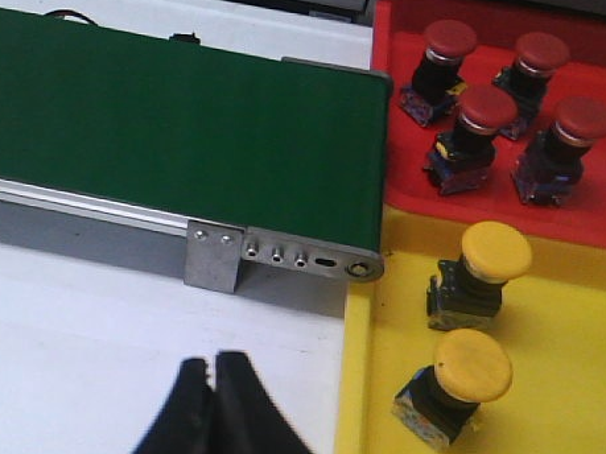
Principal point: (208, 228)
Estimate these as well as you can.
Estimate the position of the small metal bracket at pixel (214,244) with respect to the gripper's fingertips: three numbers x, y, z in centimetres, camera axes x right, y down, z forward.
(0.1, -2.3, 26.7)
